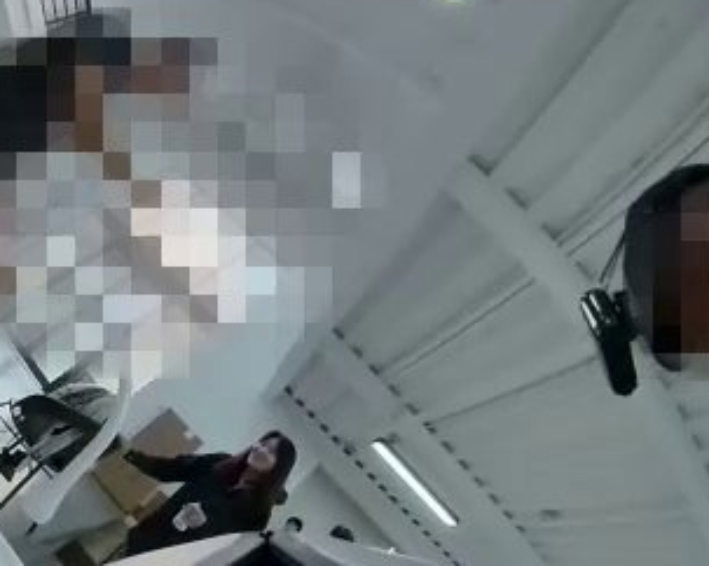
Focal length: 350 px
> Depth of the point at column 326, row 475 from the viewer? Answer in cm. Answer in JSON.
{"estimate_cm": 453.6}
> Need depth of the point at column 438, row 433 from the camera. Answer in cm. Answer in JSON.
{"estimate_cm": 302.6}
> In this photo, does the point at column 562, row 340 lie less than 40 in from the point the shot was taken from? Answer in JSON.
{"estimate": false}
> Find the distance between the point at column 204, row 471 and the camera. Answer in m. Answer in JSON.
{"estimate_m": 1.305}
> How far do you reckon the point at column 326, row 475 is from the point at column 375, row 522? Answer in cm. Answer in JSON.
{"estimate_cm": 102.0}
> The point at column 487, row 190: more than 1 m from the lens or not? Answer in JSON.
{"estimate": true}
